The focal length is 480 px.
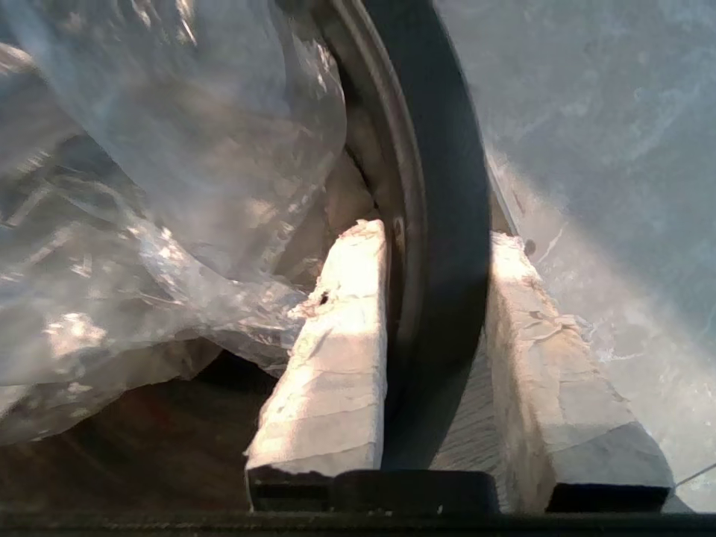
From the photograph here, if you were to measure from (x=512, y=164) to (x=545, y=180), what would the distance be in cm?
3.5

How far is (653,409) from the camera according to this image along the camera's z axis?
45.3 centimetres

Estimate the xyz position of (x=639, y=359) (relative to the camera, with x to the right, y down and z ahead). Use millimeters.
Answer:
(276, 89, 450)

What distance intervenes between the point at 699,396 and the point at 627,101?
0.985ft

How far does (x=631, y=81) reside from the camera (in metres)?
0.437

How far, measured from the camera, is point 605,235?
0.443m

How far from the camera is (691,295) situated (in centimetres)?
45.0

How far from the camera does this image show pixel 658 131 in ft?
1.447

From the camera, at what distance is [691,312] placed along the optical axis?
1.480 feet

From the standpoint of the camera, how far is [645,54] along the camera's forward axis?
437 mm

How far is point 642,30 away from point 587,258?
22.2 centimetres

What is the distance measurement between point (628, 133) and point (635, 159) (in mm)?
26

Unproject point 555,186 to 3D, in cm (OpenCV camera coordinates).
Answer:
(18.6, -7.7, 43.9)

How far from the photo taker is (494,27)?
42.9cm

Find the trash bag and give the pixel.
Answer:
[136,224]
